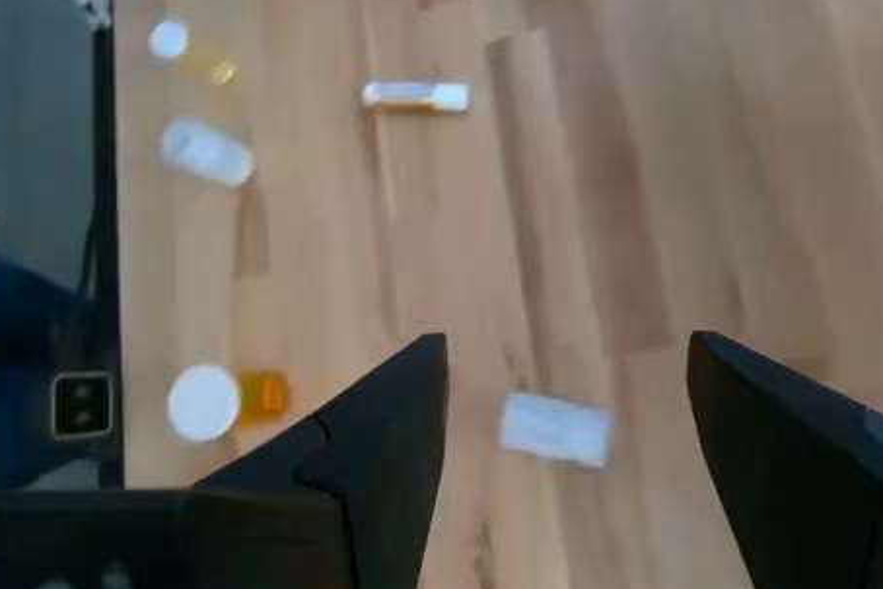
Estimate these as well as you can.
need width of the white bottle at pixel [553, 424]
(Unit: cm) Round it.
It measures about 4 centimeters.
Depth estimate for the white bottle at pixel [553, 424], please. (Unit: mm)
Looks like 362 millimeters.
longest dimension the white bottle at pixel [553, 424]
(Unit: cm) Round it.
Around 6 centimeters, longest side.
